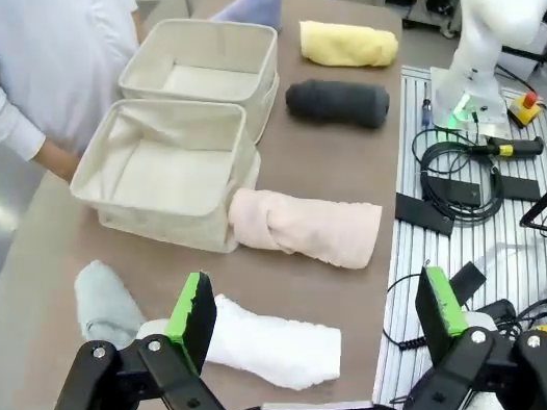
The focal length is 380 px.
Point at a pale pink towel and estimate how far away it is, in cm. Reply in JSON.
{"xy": [333, 232], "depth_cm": 56.9}
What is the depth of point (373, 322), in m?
0.574
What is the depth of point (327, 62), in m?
0.868
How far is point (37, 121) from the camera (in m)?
0.632
